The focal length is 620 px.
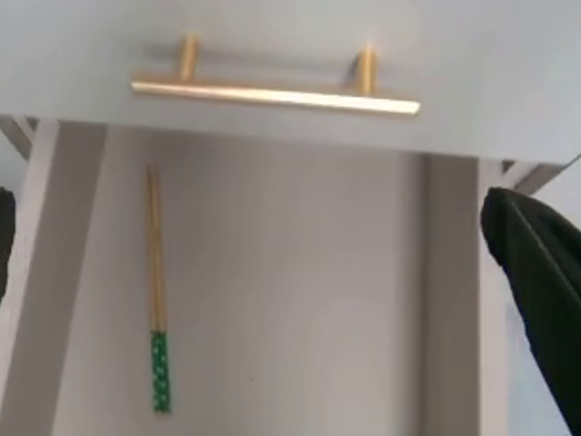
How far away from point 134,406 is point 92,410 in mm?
37

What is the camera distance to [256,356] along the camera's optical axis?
0.55m

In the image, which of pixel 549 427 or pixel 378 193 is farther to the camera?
pixel 549 427

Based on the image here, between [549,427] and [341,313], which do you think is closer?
[341,313]

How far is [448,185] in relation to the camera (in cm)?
53.0

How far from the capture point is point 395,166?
59.5cm

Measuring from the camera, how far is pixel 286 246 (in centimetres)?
57.2

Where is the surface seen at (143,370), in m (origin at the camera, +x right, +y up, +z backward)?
(-0.131, -0.135, -0.540)

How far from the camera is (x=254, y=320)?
1.828 ft

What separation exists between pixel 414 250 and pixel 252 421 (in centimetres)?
20.7

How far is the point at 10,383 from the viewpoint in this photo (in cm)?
42.6

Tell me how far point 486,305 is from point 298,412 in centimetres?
19.3

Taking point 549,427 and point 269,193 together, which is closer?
point 269,193

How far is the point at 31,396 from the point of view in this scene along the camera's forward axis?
0.47m

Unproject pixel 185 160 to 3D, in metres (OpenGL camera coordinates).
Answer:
(-0.102, 0.055, -0.588)

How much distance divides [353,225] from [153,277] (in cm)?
18.8

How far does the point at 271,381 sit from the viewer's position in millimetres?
544

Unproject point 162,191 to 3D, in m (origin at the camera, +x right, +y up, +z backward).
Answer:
(-0.122, 0.025, -0.581)

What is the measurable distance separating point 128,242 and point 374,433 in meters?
0.27

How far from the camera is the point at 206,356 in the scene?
1.794 ft

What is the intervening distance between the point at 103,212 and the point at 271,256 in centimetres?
16.3
